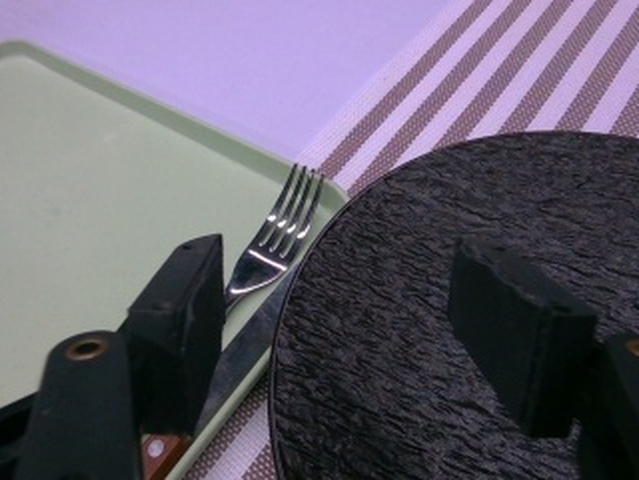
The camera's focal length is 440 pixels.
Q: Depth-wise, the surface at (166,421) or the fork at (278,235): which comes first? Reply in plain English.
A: It's the surface at (166,421).
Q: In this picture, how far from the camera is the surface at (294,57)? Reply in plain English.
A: The surface at (294,57) sits about 0.299 meters away.
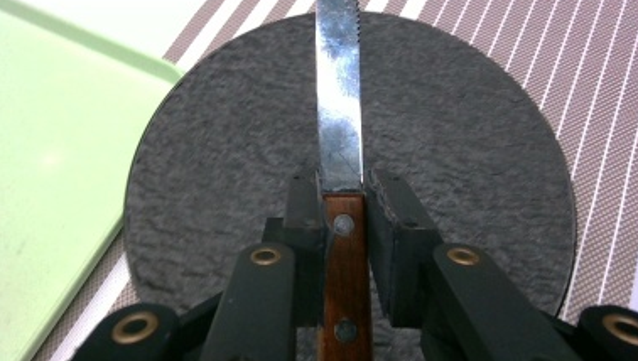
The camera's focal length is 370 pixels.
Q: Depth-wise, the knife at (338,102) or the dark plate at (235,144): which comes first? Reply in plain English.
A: It's the knife.
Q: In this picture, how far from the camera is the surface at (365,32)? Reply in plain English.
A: The surface at (365,32) sits about 0.209 meters away.
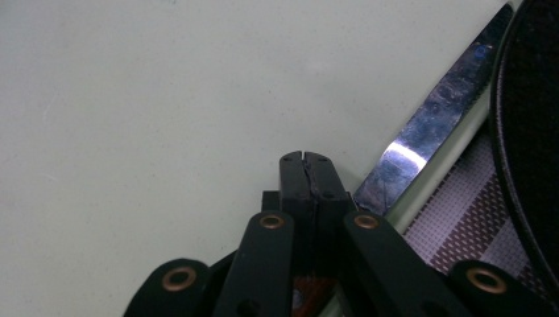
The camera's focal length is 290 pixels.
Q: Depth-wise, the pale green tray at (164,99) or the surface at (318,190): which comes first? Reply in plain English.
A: It's the surface at (318,190).
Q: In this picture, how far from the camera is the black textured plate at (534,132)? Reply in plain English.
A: The black textured plate at (534,132) sits about 0.086 meters away.
